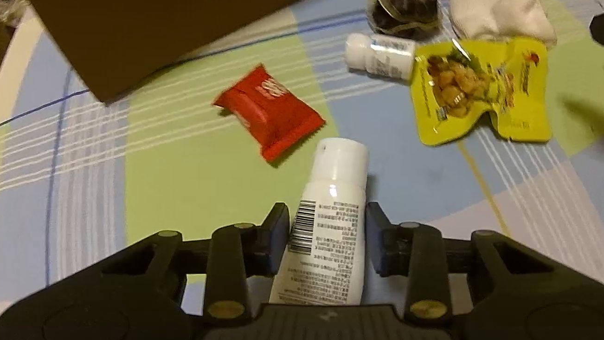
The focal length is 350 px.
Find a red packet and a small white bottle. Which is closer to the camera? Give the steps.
Red packet: at (273, 115), depth: about 20.3 cm
Small white bottle: at (379, 55), depth: about 22.5 cm
Depths: 20.3 < 22.5
Answer: red packet
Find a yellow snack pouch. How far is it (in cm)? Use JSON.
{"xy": [503, 82], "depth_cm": 21.3}
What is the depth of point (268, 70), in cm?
24.9
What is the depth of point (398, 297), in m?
0.159
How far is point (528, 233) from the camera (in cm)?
17.4
